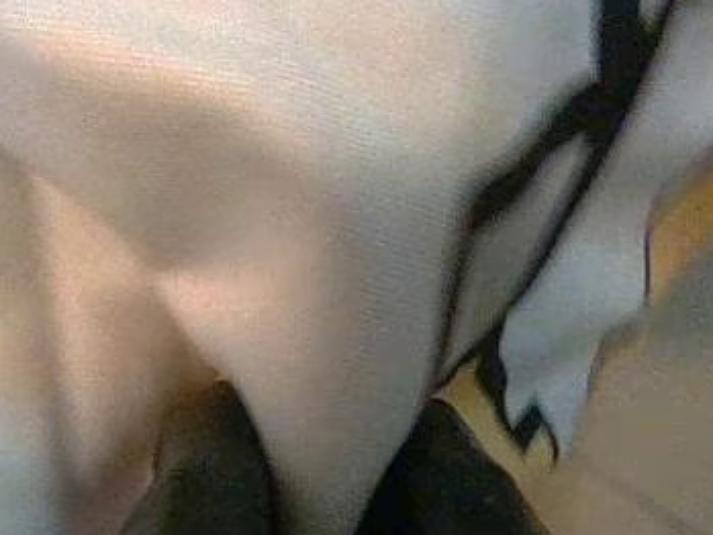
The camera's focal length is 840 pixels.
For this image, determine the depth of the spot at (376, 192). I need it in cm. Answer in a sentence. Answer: Measured from the camera, the spot at (376, 192) is 6.3 centimetres away.
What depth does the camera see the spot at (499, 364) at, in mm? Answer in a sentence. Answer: In camera coordinates, the spot at (499, 364) has a depth of 125 millimetres.
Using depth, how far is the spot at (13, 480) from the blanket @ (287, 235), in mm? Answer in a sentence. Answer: The segment joining the spot at (13, 480) and the blanket @ (287, 235) has a length of 40 millimetres.
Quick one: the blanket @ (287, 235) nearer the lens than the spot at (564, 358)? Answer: Yes.
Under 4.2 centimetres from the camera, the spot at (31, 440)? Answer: No.
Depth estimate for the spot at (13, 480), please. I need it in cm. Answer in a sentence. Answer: The estimated depth of the spot at (13, 480) from the camera is 7.8 centimetres.
